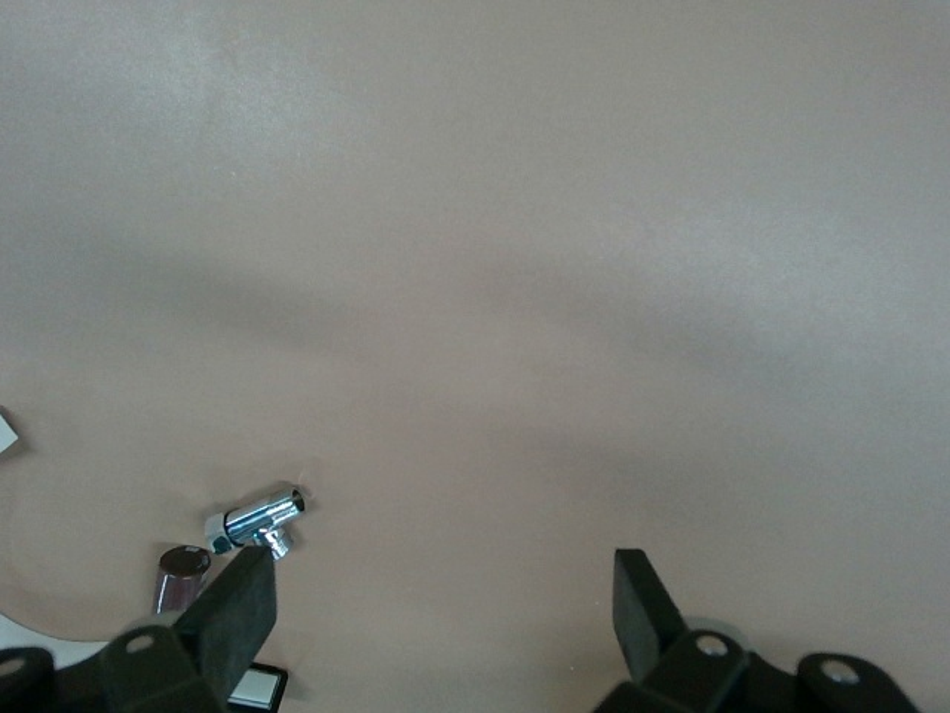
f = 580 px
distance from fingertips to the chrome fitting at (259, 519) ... 220 mm.
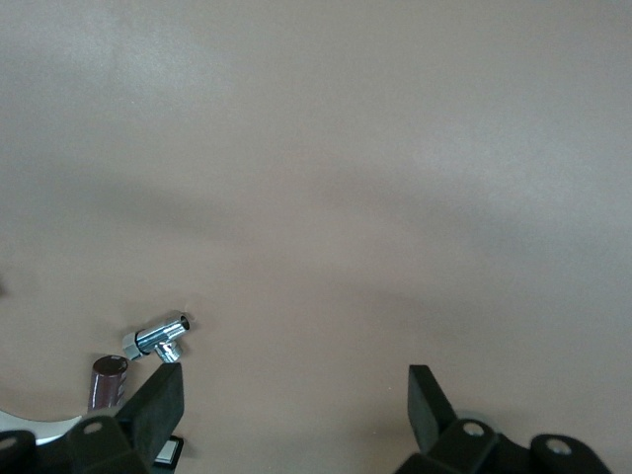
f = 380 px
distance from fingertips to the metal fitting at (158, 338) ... 223 mm.
